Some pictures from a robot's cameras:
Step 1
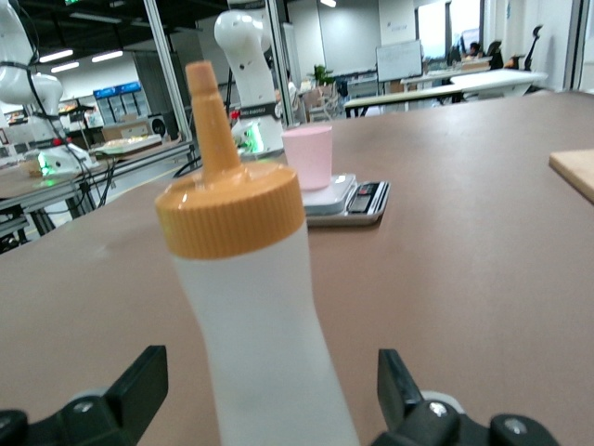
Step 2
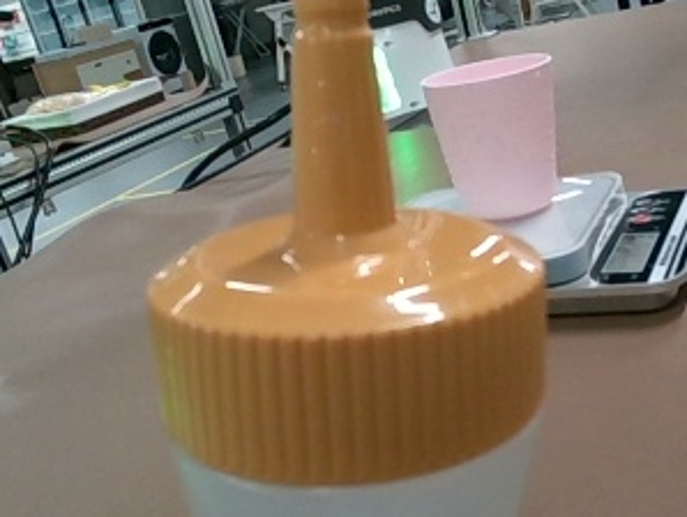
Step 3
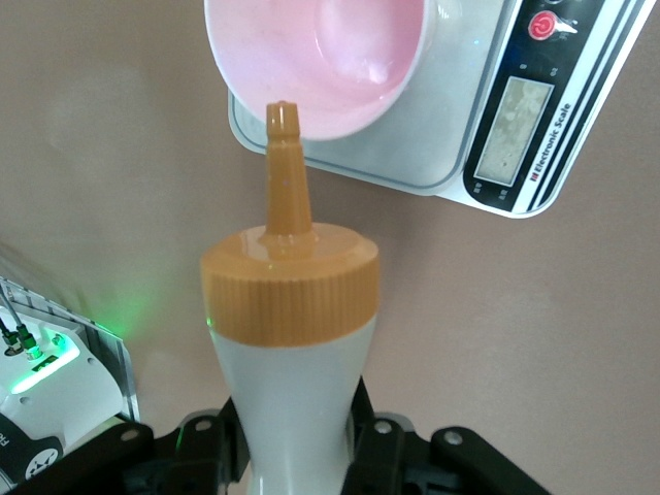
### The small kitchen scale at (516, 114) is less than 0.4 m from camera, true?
Yep

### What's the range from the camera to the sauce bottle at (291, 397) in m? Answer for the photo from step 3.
The distance from the camera to the sauce bottle at (291, 397) is 0.103 m.

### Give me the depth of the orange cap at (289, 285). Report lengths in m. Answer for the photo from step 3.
The orange cap at (289, 285) is at a depth of 0.090 m.

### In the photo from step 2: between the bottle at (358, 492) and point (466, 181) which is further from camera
Ranking the bottle at (358, 492) and point (466, 181) by depth, the farther comes out as point (466, 181).

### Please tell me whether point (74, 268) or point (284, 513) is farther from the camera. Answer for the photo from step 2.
Depth comparison of point (74, 268) and point (284, 513): the farther is point (74, 268).

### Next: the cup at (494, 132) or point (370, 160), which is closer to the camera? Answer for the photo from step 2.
Of the cup at (494, 132) and point (370, 160), the camera is closer to point (370, 160).

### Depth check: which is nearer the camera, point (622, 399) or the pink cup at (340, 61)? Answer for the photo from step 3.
The nearer to the camera, of point (622, 399) and the pink cup at (340, 61), is the pink cup at (340, 61).

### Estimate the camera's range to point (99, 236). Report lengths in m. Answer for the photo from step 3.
Looking through the camera, point (99, 236) is about 0.419 m away.

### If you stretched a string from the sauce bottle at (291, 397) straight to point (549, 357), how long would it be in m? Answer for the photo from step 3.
In the real scene, the sauce bottle at (291, 397) and point (549, 357) are separated by 0.250 m, point to point.

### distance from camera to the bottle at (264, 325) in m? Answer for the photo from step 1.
The camera is separated from the bottle at (264, 325) by 0.124 m.

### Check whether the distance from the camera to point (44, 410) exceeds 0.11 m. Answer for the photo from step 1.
Yep

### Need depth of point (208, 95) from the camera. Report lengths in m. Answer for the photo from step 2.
Looking through the camera, point (208, 95) is about 2.076 m away.

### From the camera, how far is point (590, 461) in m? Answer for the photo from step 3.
In camera coordinates, point (590, 461) has a depth of 0.314 m.

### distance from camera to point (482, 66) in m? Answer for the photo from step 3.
From the lens, point (482, 66) is about 0.189 m away.

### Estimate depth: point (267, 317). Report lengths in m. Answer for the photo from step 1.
The camera sees point (267, 317) at a depth of 0.123 m.

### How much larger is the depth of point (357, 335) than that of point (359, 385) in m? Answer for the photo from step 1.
From the camera, point (357, 335) is more distant than point (359, 385) by 0.045 m.

